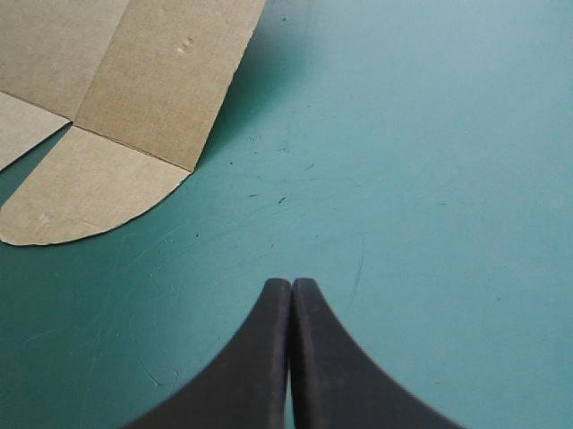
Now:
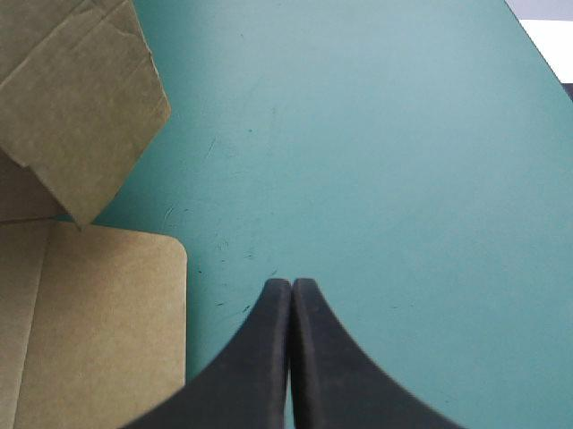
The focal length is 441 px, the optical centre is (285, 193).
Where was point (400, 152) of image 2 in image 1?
[454, 44]
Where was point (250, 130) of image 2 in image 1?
[284, 20]
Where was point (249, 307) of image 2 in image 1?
[284, 199]
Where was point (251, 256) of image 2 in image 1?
[285, 150]
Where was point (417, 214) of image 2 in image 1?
[472, 110]
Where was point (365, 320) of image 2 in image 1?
[411, 216]
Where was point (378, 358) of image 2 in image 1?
[424, 254]
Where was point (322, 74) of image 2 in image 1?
out of view
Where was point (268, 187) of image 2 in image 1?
[304, 79]
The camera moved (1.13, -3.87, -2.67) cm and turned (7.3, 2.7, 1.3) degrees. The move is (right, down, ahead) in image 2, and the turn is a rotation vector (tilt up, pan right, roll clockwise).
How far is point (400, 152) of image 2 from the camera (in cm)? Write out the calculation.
Same point in image 1: (454, 44)
Lens distortion: small
Without the rotation = (454, 44) rotated by (-7.3, -2.7, -1.3) degrees = (423, 103)
Disparity in y = 103 − 152 = -49 px
Pixels from centre = 103 − 193 = -90 px
Depth = (focal length × move down − pixels from centre × move ahead) ÷ disparity = (441 × (-3.87) − (-90) × (-2.67)) ÷ (-49) = (-1706.67 − 240.3) ÷ (-49) = -1946.97 ÷ (-49) = 39.7 cm
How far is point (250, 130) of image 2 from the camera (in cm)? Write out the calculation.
Same point in image 1: (284, 20)
Lens distortion: small
Without the rotation = (284, 20) rotated by (-7.3, -2.7, -1.3) degrees = (260, 82)
Disparity in y = 82 − 130 = -48 px
Pixels from centre = 82 − 193 = -111 px
Depth = (focal length × move down − pixels from centre × move ahead) ÷ disparity = (441 × (-3.87) − (-111) × (-2.67)) ÷ (-48) = (-1706.67 − 296.37) ÷ (-48) = -2003.04 ÷ (-48) = 41.7 cm
